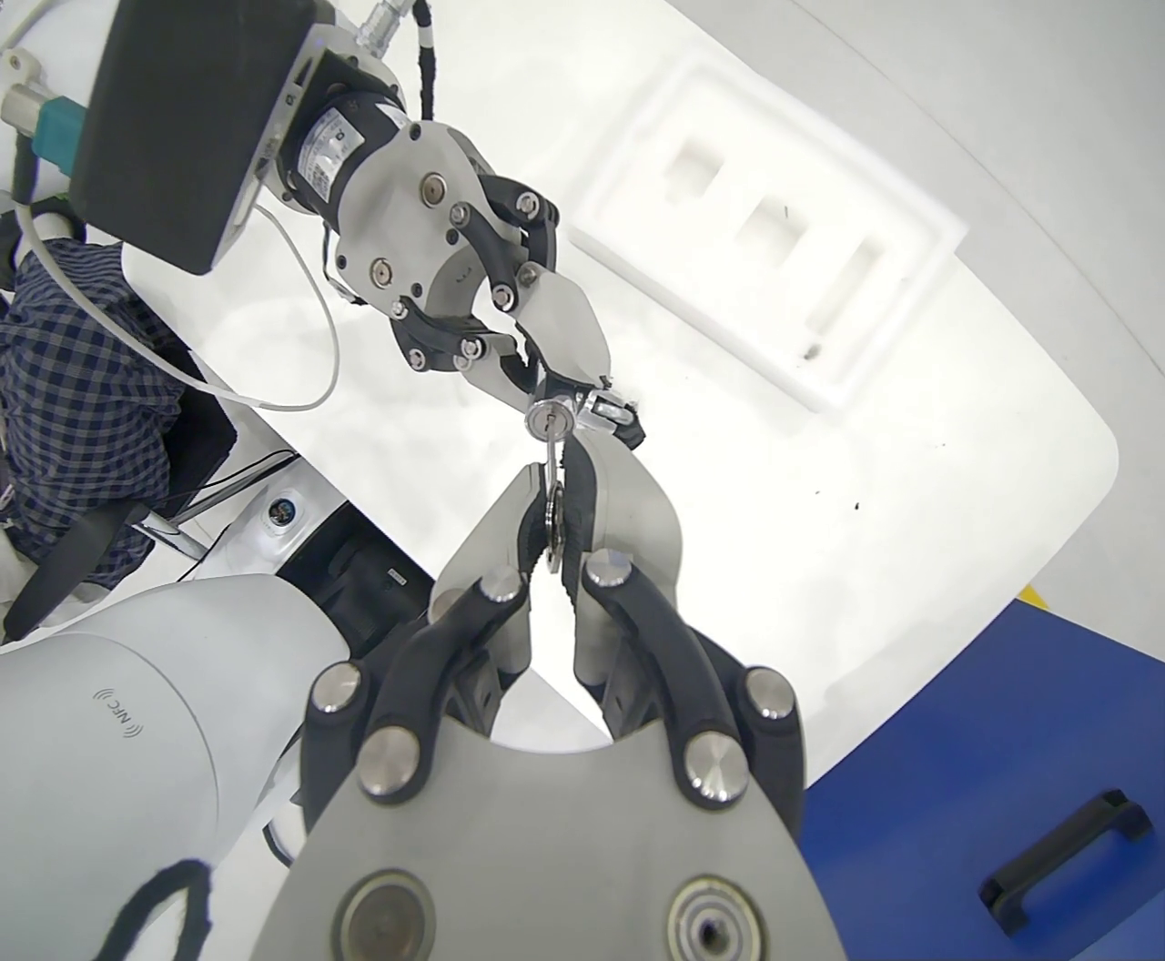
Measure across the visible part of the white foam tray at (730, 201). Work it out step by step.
Physical span ≈ 21.8 cm
Edge pixels: (691, 324), (832, 124)
Span in the image = √((832 − 691)² + (324 − 124)²) = 245 px
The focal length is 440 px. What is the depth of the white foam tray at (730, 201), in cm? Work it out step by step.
Depth = focal length × physical span / span in the image = 440 × 21.8 / 245 = 39.2 cm
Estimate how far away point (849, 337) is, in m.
0.39
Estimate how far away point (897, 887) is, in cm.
34.9
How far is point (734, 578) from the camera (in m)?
0.45
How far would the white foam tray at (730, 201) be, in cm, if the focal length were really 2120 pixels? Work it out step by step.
Depth = focal length × physical span / span in the image = 2120 × 21.8 / 245 = 188.6 cm
